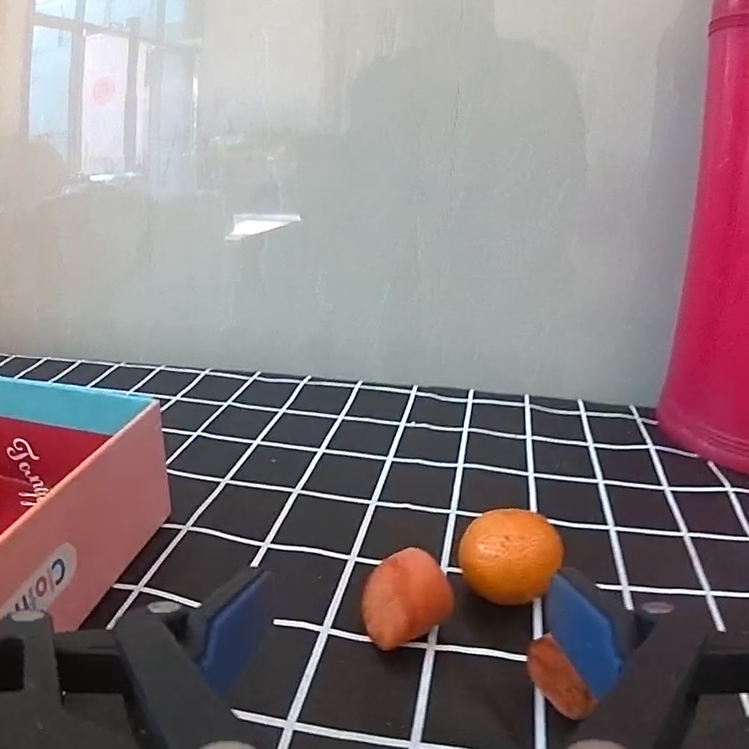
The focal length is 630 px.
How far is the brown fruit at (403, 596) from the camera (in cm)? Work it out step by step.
True size ≈ 3.3 cm
Endpoints: (363, 617), (445, 576)
Apparent size = sqrt((445 - 363)^2 + (617 - 576)^2) = 92 px
Depth = focal length * true size / apparent size = 630 * 3.3 / 92 = 22.6 cm
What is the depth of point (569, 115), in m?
0.40
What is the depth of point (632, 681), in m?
0.07
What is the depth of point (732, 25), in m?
0.28
